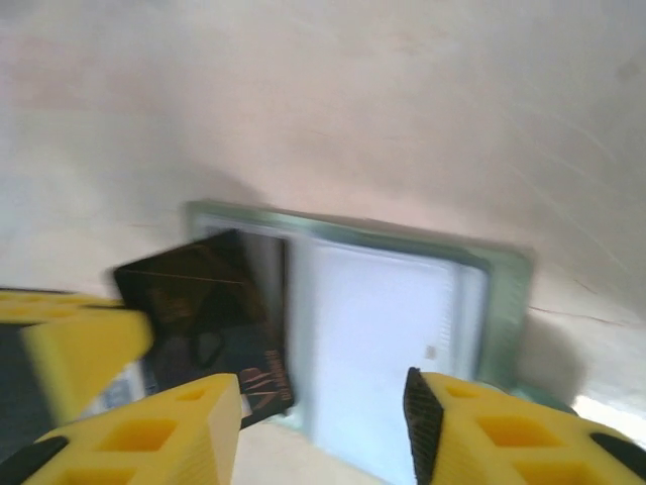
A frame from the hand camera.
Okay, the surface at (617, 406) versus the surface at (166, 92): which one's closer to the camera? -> The surface at (617, 406) is nearer the lens.
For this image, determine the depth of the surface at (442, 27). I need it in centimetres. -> Roughly 11.9 centimeters.
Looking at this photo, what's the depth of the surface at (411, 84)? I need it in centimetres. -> About 12.8 centimeters.
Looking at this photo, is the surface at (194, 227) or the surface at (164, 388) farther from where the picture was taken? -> My answer is the surface at (194, 227).
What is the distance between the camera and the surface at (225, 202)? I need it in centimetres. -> About 19.2 centimeters from the camera.
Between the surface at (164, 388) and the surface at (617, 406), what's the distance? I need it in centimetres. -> Roughly 15.9 centimeters.
